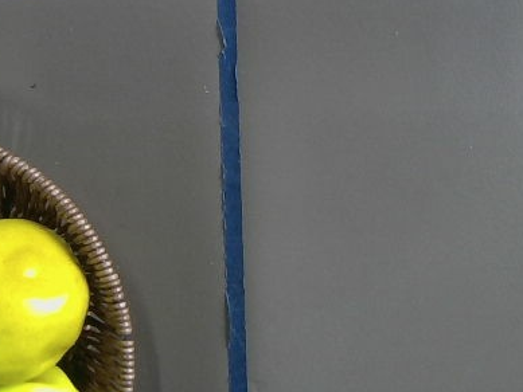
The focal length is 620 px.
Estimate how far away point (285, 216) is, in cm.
33.6
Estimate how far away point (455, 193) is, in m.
0.326
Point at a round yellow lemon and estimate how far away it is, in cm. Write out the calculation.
Pixel: (7, 293)
Edge pixels: (6, 219), (6, 383)
Apparent size = 383 - 219 = 164 px
True size ~ 7.5 cm
Depth = focal length * true size / apparent size = 620 * 7.5 / 164 = 28.4 cm
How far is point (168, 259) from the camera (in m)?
0.343
